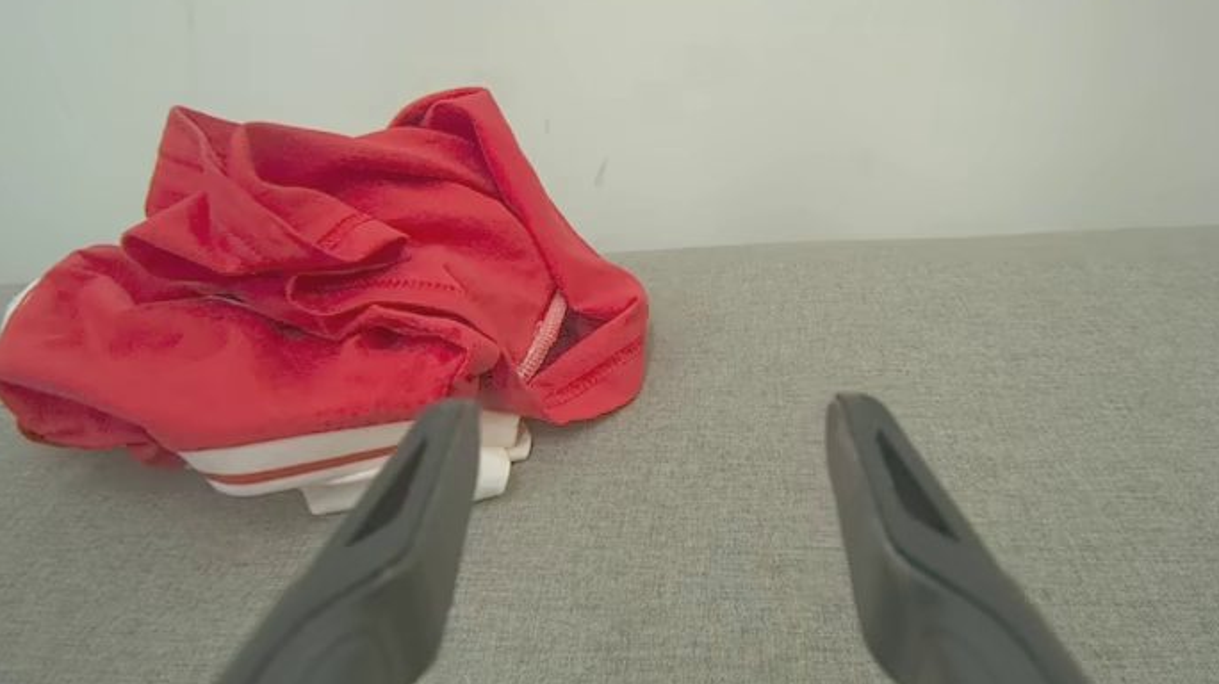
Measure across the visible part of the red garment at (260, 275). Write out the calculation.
Physical span ≈ 18.9 cm
Edges: (20, 300), (584, 243)
Span in pixels = √((584 − 20)² + (300 − 243)²) = 567 px
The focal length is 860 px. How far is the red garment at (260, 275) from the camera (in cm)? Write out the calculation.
Distance from the camera = focal length × physical span / span in pixels = 860 × 18.9 / 567 = 28.7 cm
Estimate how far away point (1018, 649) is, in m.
0.073
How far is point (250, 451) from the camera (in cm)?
24.0
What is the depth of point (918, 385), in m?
0.309
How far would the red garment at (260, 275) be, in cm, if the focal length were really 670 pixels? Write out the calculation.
Distance from the camera = focal length × physical span / span in pixels = 670 × 18.9 / 567 = 22.3 cm
